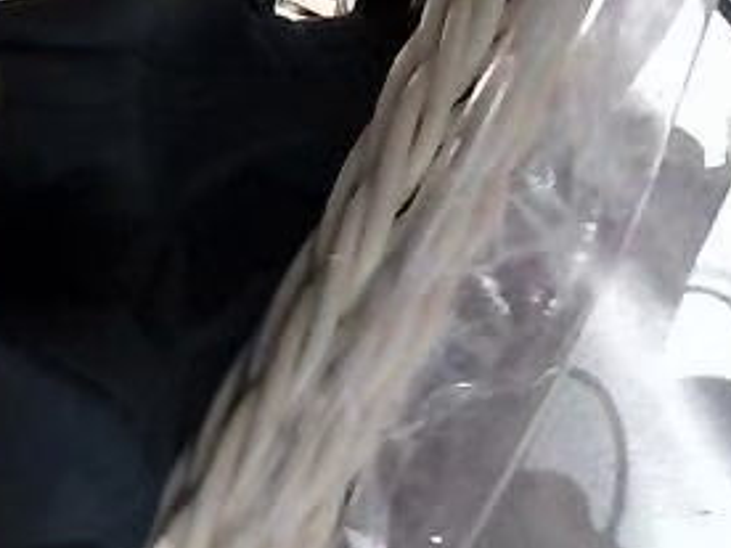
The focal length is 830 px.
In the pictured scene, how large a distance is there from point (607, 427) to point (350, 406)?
0.362 metres

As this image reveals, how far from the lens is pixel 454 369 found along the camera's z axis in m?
0.185

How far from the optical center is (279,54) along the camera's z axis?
0.502ft

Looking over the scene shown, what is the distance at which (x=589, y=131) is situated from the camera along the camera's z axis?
0.637 ft

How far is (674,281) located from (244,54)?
42.5 cm

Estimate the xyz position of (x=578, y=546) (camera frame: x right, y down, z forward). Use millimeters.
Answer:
(104, 140, 464)

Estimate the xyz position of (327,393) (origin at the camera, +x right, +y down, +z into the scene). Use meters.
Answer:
(-0.007, 0.022, 0.155)

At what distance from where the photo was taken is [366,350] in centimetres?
15.9

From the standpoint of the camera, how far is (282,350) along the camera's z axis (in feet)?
0.497

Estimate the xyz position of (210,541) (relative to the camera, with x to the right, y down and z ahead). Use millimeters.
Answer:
(-27, 48, 147)

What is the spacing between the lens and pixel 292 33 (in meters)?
0.154

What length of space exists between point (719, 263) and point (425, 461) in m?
0.382

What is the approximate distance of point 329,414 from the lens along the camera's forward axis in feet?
0.515

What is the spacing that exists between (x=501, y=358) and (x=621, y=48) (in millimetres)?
69

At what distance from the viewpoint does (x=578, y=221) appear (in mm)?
207

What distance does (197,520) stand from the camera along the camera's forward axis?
14.6cm
